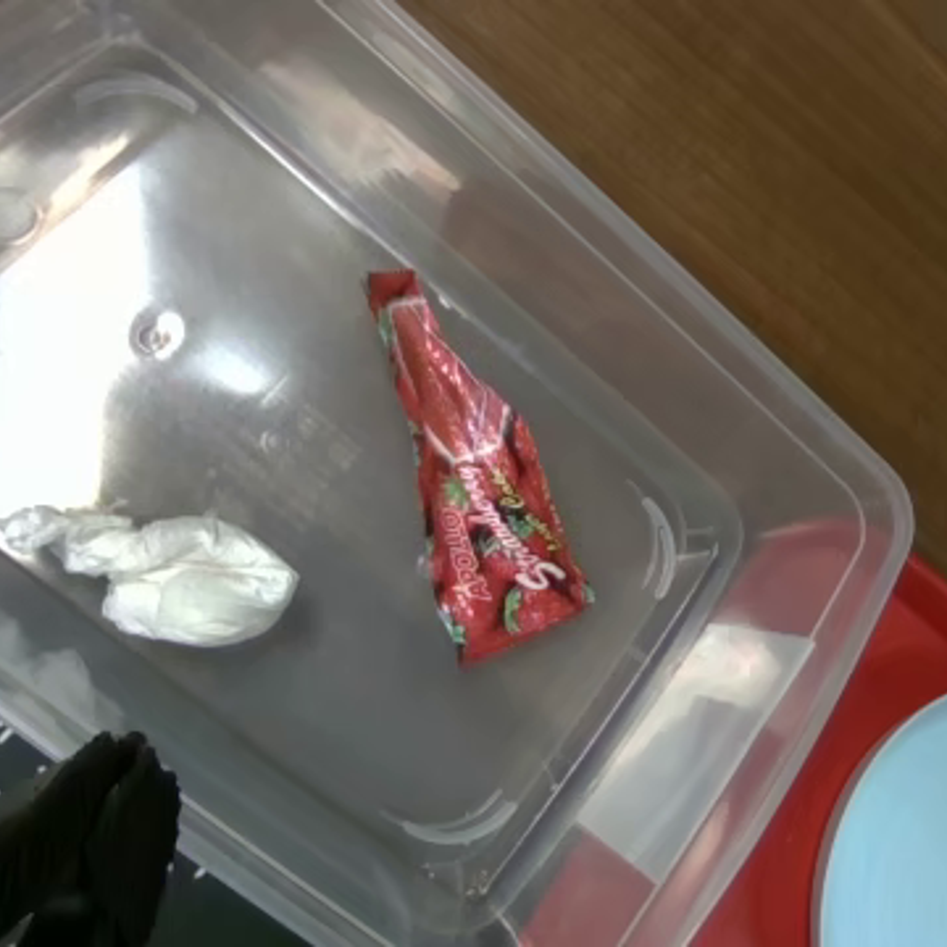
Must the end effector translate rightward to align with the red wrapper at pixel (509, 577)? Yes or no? no
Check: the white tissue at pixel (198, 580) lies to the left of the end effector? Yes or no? yes
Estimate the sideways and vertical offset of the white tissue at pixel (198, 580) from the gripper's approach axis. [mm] 111mm left / 63mm down
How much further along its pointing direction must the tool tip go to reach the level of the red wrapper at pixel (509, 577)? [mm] 180mm
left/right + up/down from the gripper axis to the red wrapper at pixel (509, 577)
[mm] 26mm left / 90mm down
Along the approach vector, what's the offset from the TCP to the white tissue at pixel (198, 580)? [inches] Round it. 5in
